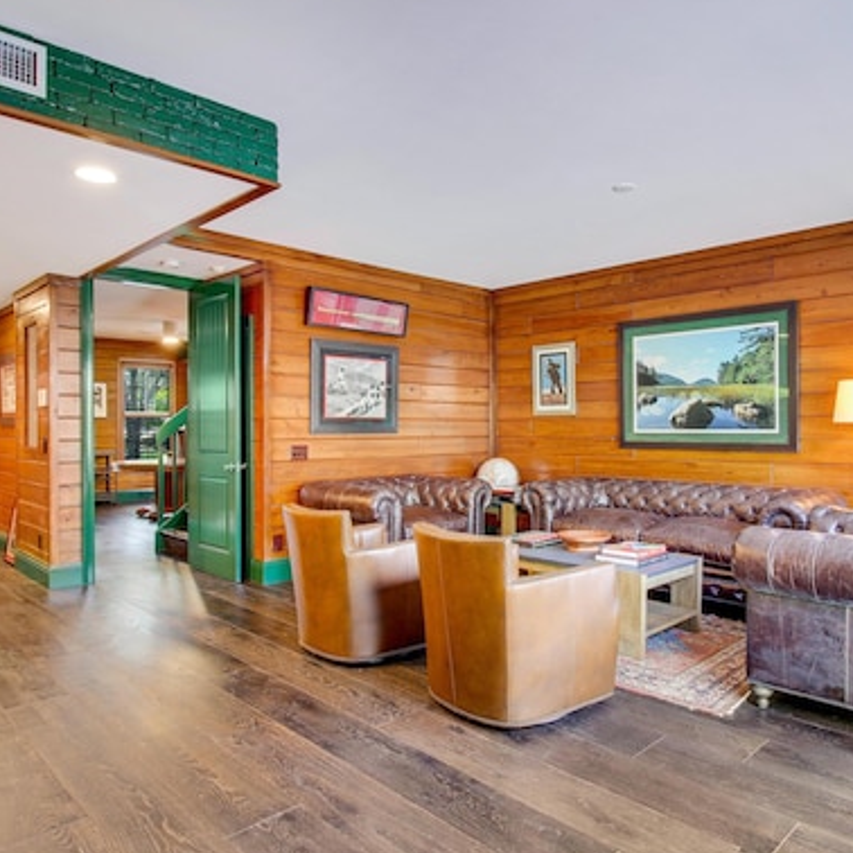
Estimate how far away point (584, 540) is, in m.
4.203
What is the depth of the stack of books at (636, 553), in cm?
392.8
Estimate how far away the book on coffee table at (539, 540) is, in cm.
441.0
